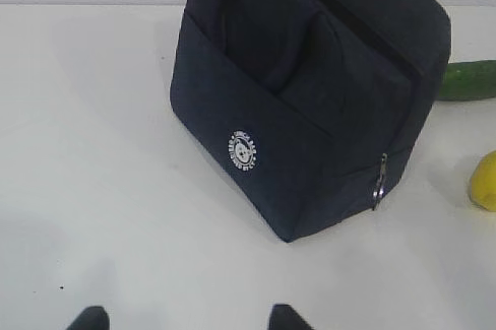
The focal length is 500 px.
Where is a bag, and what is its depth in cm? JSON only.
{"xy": [311, 95], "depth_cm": 35.6}
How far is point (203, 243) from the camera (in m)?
0.433
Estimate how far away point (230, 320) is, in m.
0.389
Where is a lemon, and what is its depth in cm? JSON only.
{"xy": [487, 179], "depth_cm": 46.4}
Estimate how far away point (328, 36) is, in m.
0.332
